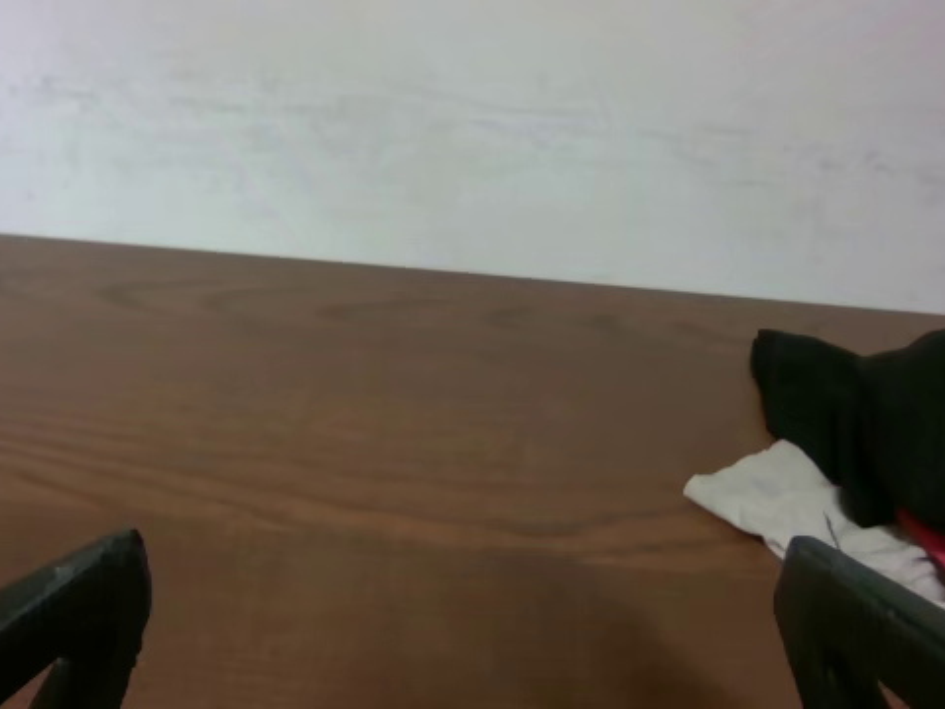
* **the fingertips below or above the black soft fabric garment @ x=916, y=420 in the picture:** below
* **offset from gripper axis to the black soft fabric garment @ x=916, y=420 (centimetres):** right by 22 and down by 9
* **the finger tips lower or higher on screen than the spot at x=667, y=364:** lower
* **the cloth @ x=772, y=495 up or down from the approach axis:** down
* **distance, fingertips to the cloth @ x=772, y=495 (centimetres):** 32
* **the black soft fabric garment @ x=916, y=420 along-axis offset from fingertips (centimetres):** 20
